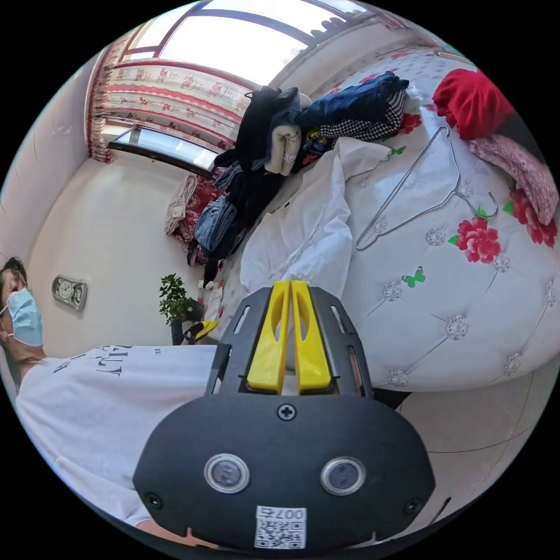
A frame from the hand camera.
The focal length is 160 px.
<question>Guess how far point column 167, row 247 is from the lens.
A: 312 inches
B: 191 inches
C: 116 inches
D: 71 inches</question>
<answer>D</answer>
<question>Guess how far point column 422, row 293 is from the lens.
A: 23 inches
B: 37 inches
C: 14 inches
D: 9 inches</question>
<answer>D</answer>
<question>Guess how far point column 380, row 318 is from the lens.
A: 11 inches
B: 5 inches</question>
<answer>A</answer>
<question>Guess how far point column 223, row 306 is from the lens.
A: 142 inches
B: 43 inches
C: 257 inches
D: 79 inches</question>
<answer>B</answer>
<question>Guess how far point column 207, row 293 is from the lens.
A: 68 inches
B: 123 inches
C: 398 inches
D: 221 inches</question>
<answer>A</answer>
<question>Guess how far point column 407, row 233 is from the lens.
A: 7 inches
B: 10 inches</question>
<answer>B</answer>
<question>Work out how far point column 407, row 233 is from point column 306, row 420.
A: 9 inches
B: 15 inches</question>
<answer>B</answer>
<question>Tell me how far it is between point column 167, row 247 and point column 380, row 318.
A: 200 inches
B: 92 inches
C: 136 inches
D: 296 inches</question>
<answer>B</answer>
